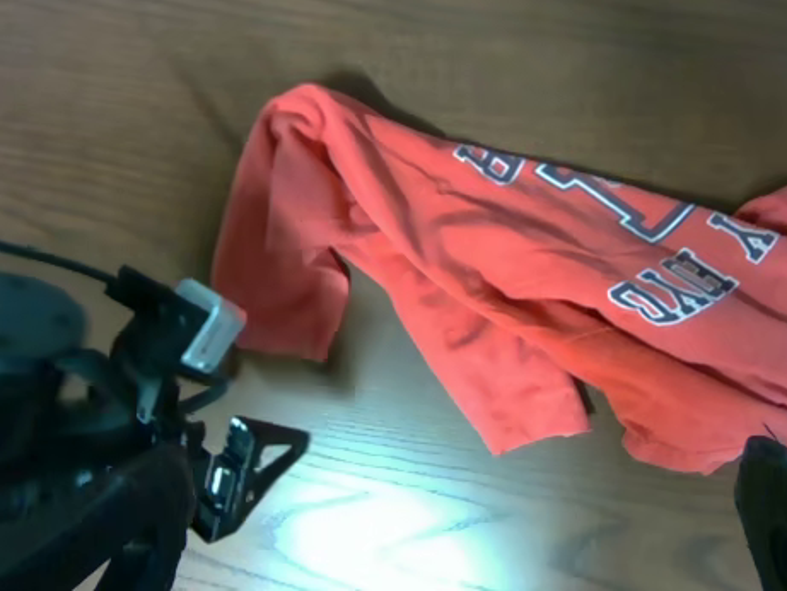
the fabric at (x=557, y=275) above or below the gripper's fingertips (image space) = above
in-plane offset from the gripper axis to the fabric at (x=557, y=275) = right 3 in and down 3 in
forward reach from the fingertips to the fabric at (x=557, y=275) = 11 in
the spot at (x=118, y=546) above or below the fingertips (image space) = below
